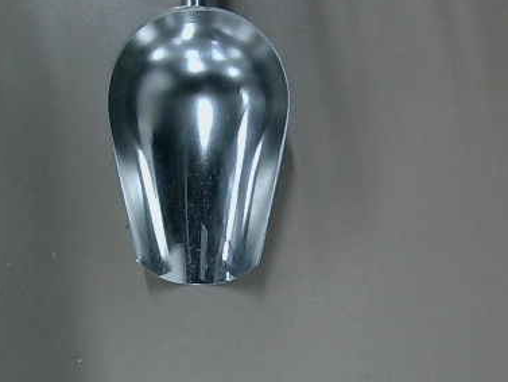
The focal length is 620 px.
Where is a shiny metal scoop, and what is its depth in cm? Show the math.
Location: (200, 85)
Edge pixels: (109, 116), (287, 116)
Size in pixels = 287 - 109 = 178 px
Actual size ~ 9.4 cm
Distance = focal length * actual size / size in pixels = 620 * 9.4 / 178 = 32.7 cm
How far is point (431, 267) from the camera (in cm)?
36.9
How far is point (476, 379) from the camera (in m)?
0.37
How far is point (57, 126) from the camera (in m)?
0.36
